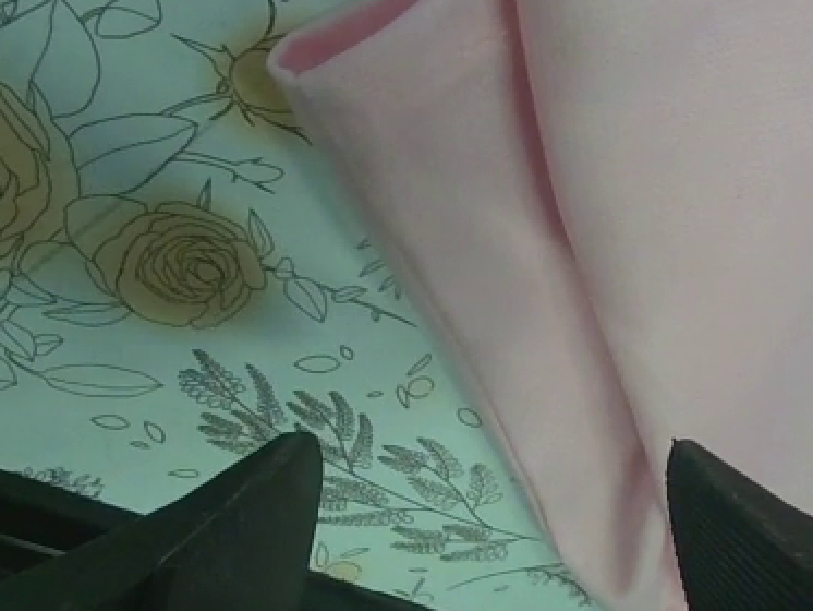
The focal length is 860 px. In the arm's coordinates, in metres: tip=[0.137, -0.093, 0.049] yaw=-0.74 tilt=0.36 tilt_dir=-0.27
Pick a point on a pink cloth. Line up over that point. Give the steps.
Pink cloth: pixel (807, 173)
Going straight down, the gripper lands at: (438, 347)
Gap right in the image ≈ 0.078 m
Gap up in the image ≈ 0.025 m
Image right, in the arm's axes = (cos(yaw), sin(yaw)) = (cos(-0.74), sin(-0.74)) = (0.738, -0.674)
Image up, in the arm's axes = (-sin(yaw), cos(yaw)) = (0.674, 0.738)
Move = gap right × image right + gap up × image up = 0.078 × (0.738, -0.674) + 0.025 × (0.674, 0.738) = (0.074, -0.034) m
Target = tip + move = (0.137, -0.093) + (0.074, -0.034) = (0.211, -0.127) m
Distance to move = √(0.074² + (-0.034)²) = 0.081 m
Lined up before moving (within 0.02 m)? 0.081 ≥ 0.02, so no
